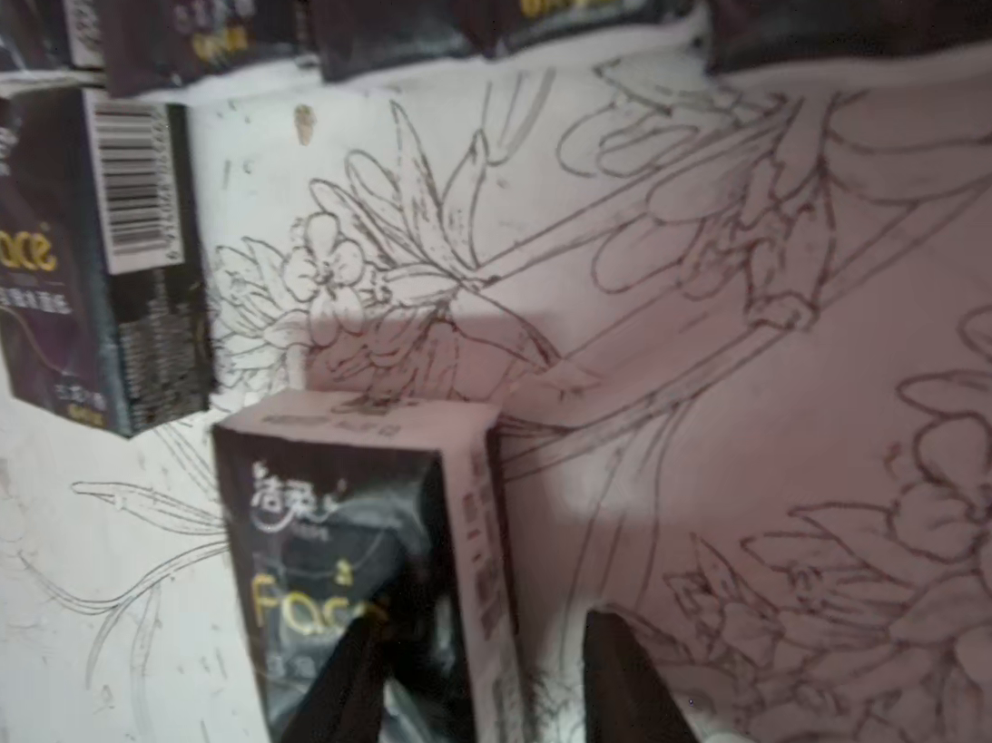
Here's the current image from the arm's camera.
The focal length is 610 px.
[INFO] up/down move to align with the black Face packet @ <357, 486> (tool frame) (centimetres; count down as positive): -2.6
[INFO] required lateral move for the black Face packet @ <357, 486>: left
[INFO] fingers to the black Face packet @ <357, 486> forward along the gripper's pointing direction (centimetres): 0.6
